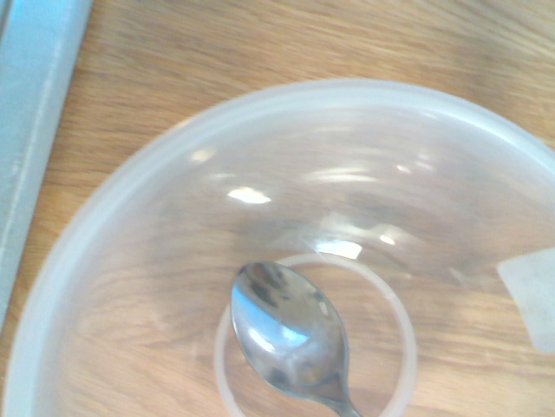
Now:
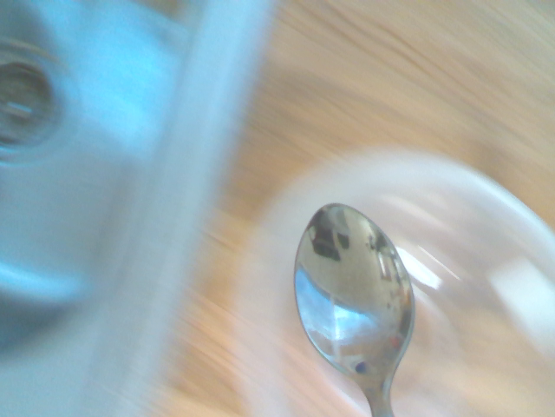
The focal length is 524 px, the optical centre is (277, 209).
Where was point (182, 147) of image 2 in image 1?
out of view
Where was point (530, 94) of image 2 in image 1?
out of view
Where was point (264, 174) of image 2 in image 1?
[107, 115]
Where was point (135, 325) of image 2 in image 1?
out of view
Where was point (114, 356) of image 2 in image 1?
out of view
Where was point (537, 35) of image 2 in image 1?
out of view
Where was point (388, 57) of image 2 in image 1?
out of view
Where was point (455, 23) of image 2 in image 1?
out of view
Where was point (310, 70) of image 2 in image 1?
out of view
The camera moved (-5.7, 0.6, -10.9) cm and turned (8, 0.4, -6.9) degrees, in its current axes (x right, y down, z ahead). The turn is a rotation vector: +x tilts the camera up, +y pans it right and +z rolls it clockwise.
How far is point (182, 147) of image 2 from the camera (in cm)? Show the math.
Same point in image 1: out of view, so can't triangulate
Depth ≈ 31.5 cm
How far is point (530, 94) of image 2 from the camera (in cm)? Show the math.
Same point in image 1: out of view, so can't triangulate
Depth ≈ 35.5 cm
